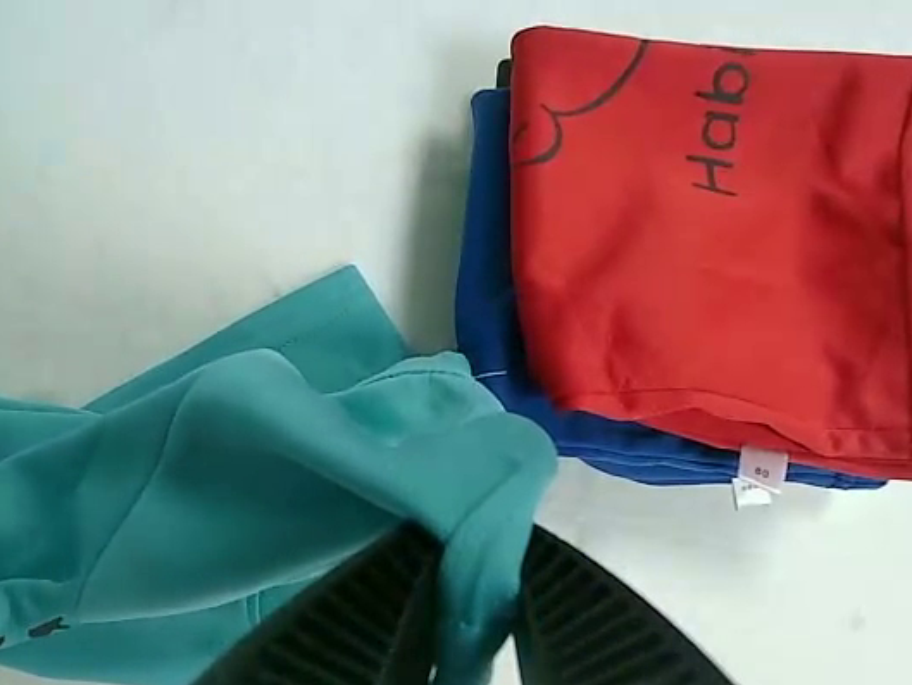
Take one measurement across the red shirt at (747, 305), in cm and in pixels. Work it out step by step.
Real size ≈ 13.7 cm
Edge pixels: (736, 446), (768, 51)
Size in the image = √((768 − 736)² + (446 − 51)²) = 396 px
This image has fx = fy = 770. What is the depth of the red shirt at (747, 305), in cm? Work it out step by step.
Distance from the camera = focal length × real size / size in the image = 770 × 13.7 / 396 = 26.6 cm
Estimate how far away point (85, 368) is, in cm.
26.8
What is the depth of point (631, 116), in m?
0.261
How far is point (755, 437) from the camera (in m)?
0.239
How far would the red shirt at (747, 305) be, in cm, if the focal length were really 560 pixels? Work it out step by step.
Distance from the camera = focal length × real size / size in the image = 560 × 13.7 / 396 = 19.4 cm
